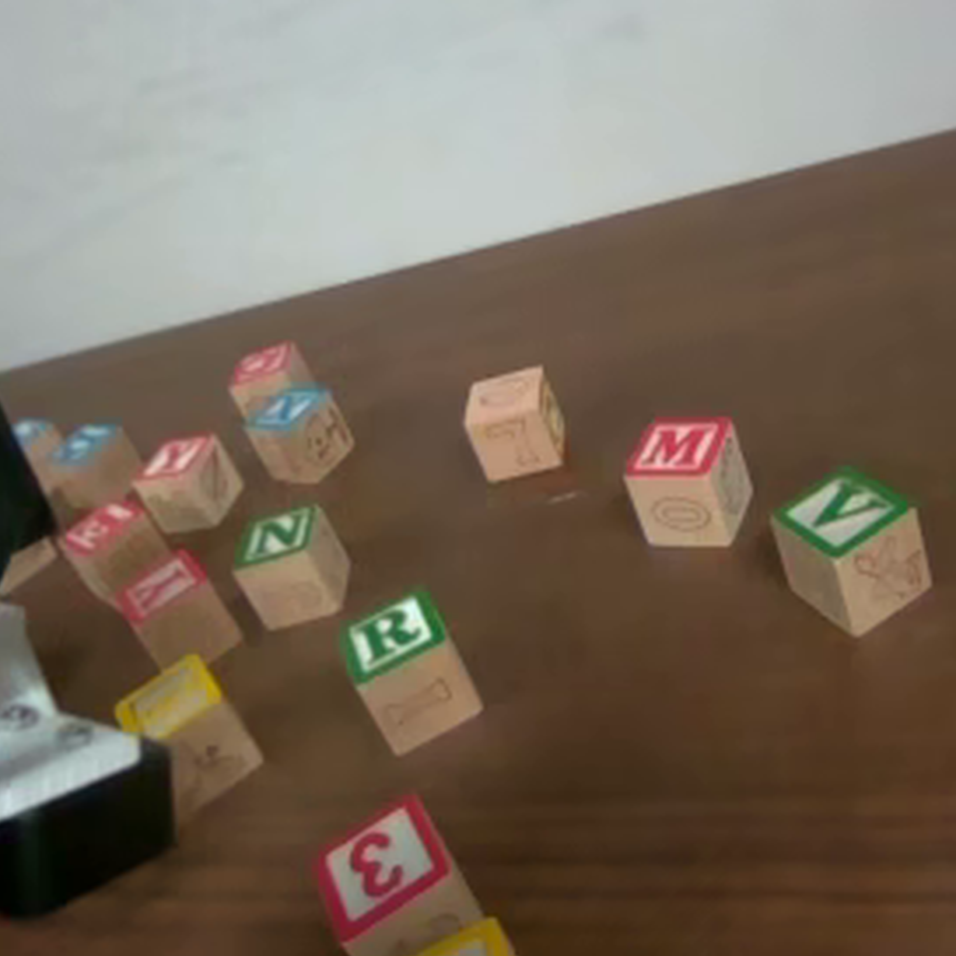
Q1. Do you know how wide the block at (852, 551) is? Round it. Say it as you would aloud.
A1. four centimetres

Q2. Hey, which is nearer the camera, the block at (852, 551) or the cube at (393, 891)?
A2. the cube

